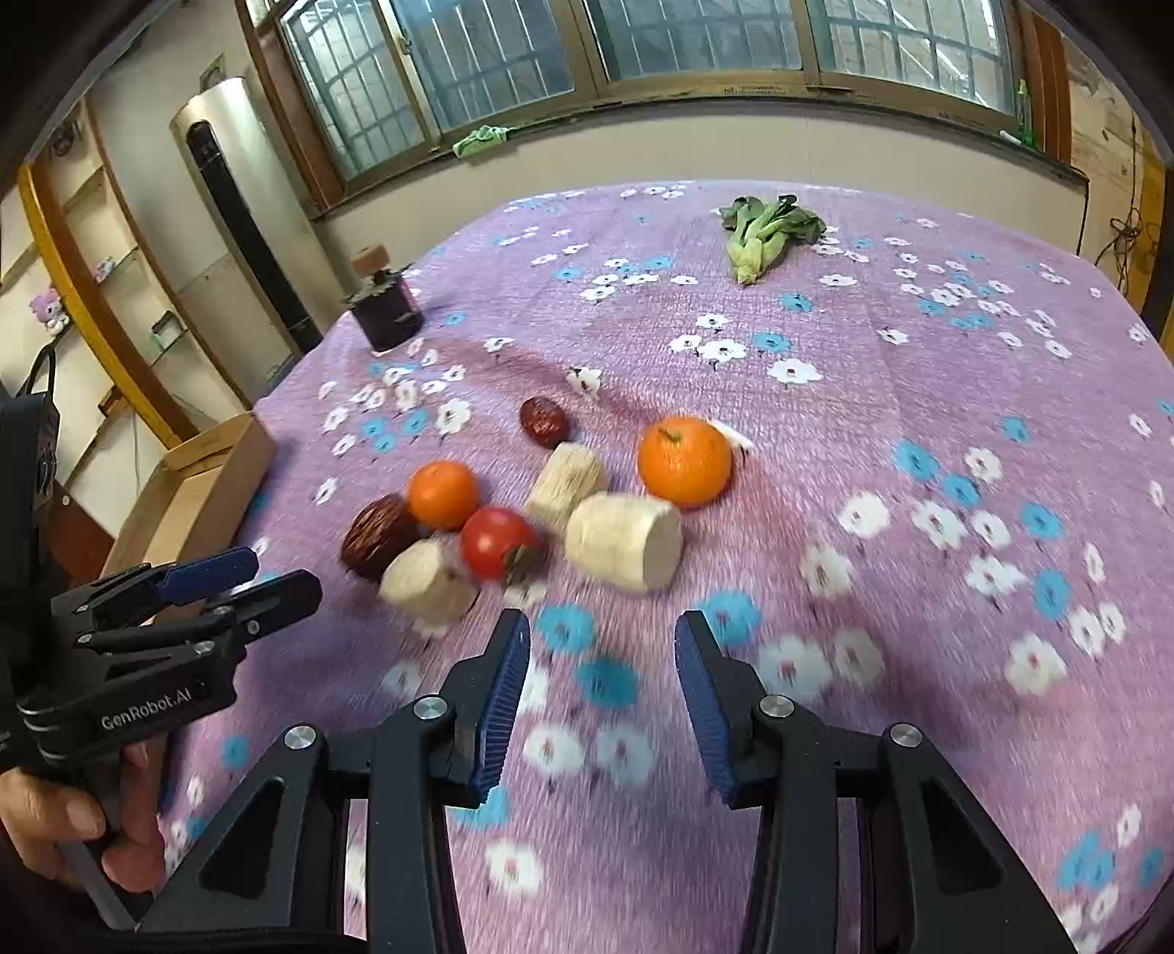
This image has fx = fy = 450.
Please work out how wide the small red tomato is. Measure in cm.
3.0
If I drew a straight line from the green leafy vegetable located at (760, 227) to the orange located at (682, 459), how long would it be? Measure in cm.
26.0
